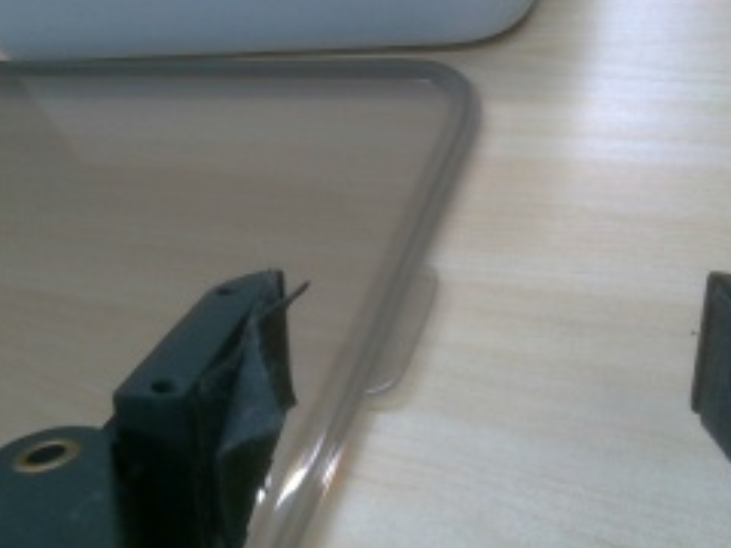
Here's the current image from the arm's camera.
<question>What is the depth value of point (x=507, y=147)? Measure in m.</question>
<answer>0.226 m or so.</answer>
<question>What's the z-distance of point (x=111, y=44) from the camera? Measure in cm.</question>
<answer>The camera is 32.9 cm from point (x=111, y=44).</answer>
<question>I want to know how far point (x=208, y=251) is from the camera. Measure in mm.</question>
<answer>Its depth is about 234 mm.</answer>
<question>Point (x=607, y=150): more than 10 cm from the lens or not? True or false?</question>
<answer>true</answer>
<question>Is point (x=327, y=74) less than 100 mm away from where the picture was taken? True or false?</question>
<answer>false</answer>
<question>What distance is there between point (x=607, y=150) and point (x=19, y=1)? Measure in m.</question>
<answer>About 0.279 m apart.</answer>
